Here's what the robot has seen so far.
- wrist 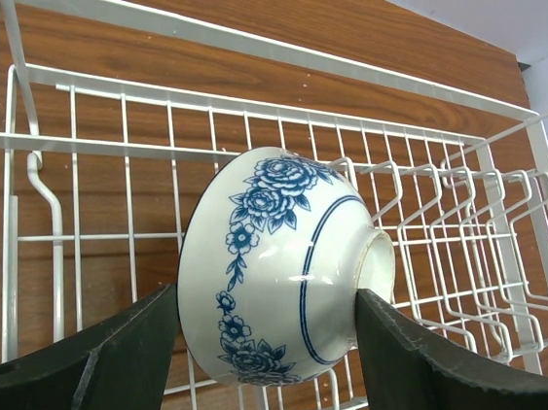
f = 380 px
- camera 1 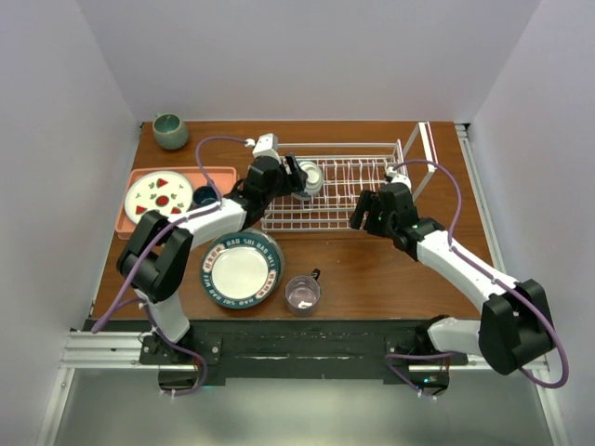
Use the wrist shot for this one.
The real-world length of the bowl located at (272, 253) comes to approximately 9.5 cm.
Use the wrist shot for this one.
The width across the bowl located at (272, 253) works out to 6.7 cm.
